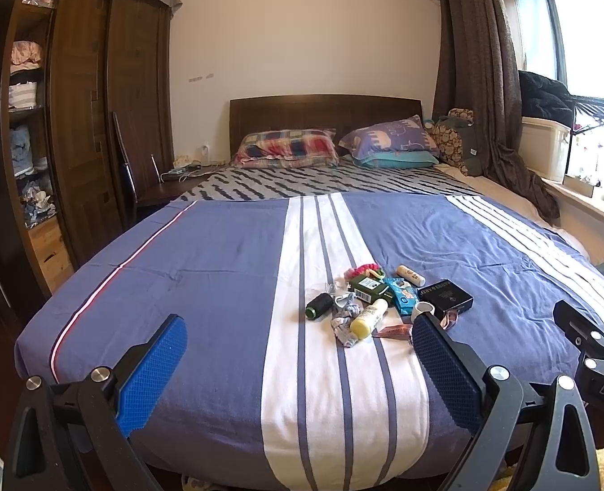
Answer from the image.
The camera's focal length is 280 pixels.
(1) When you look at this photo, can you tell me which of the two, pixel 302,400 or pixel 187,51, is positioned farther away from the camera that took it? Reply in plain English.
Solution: I'd go with pixel 187,51.
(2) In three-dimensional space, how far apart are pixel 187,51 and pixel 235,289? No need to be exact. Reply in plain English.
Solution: It's about 218 cm.
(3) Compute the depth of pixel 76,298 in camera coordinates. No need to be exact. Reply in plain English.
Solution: Approximately 43 cm.
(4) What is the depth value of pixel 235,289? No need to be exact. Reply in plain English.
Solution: Around 50 cm.
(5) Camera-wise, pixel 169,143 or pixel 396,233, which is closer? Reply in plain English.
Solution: Pixel 396,233, by the look of it.
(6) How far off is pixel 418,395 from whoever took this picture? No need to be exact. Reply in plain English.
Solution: I'd estimate 27 cm.
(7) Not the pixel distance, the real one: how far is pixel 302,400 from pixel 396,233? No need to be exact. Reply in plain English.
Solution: It's about 52 cm.
